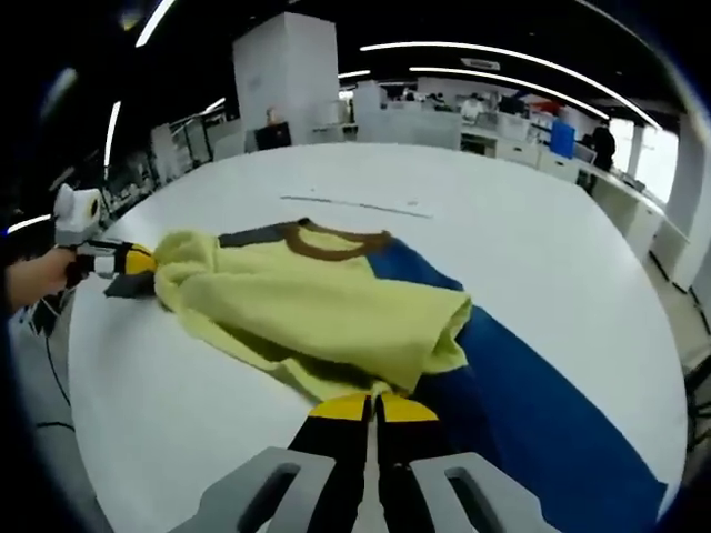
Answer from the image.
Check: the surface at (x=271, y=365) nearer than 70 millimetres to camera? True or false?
False.
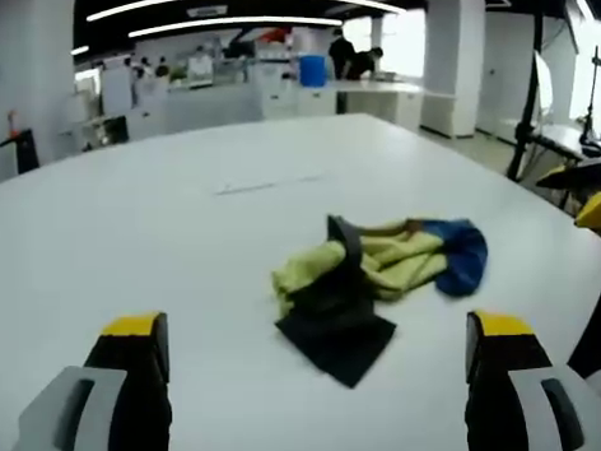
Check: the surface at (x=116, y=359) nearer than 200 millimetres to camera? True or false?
True.
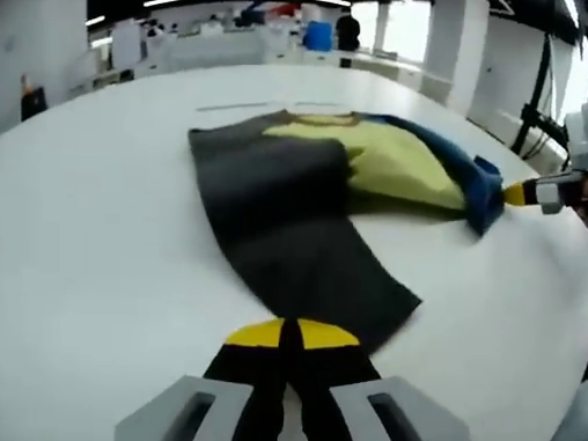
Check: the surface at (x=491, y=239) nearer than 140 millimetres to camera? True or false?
False.
